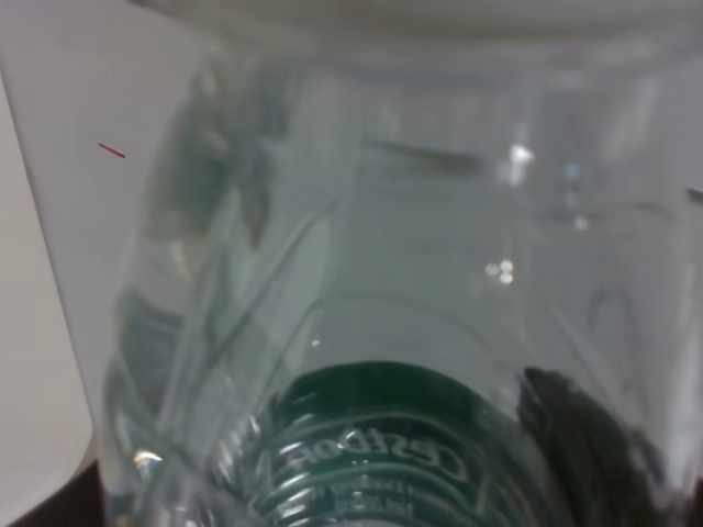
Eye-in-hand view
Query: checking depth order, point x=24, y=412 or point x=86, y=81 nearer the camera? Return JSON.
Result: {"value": "point x=86, y=81"}
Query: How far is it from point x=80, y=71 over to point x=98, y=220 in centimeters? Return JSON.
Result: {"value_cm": 7.3}
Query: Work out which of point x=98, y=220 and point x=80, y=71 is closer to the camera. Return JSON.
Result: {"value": "point x=80, y=71"}
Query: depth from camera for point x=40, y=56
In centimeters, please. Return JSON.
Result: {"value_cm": 26.7}
